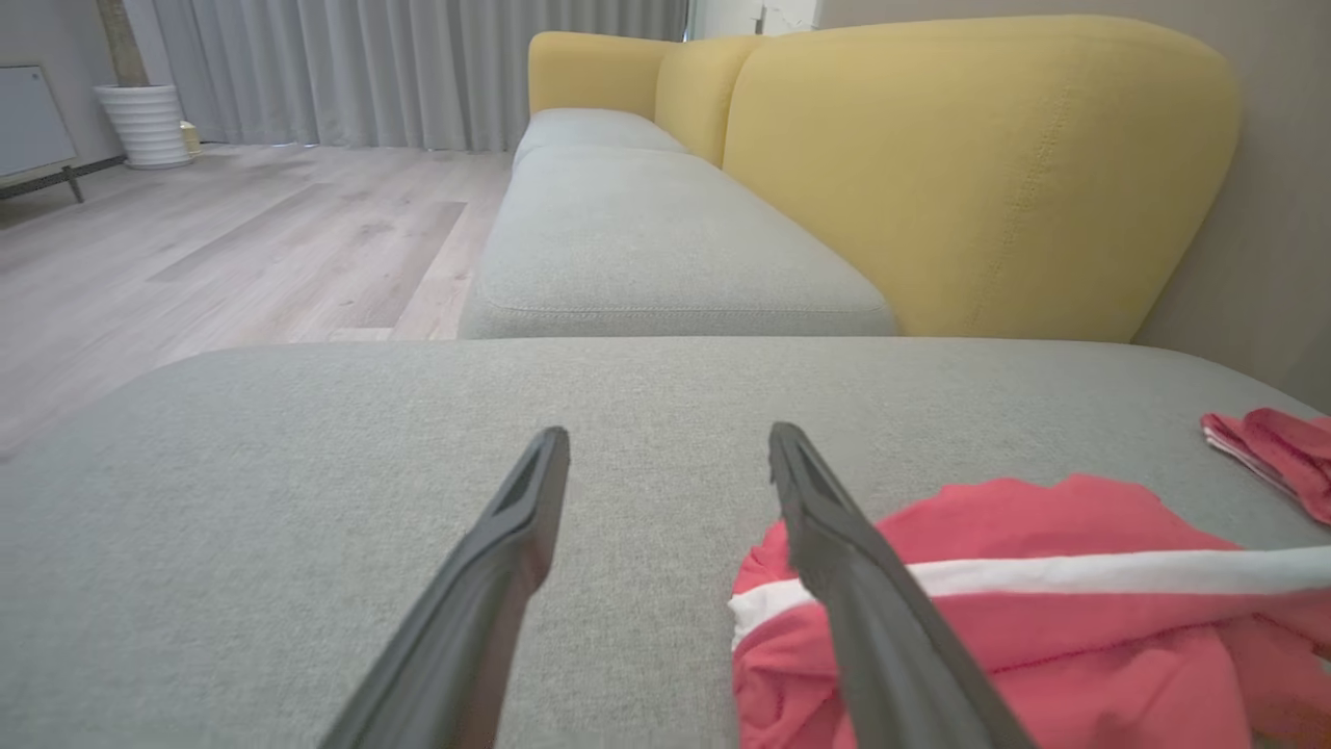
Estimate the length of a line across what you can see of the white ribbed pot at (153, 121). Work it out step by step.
True span ≈ 28.8 cm
Opposite edges: (116, 130), (181, 116)
Span in the image = √((181 - 116)² + (130 - 116)²) = 66 px
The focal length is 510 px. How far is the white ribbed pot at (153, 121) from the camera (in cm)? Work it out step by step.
Distance from the camera = focal length · true span / span in the image = 510 · 28.8 / 66 = 222.5 cm
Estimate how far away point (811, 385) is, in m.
0.377
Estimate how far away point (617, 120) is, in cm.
214.1
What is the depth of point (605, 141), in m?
1.553
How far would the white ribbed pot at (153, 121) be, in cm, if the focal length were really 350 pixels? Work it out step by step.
Distance from the camera = focal length · true span / span in the image = 350 · 28.8 / 66 = 152.7 cm
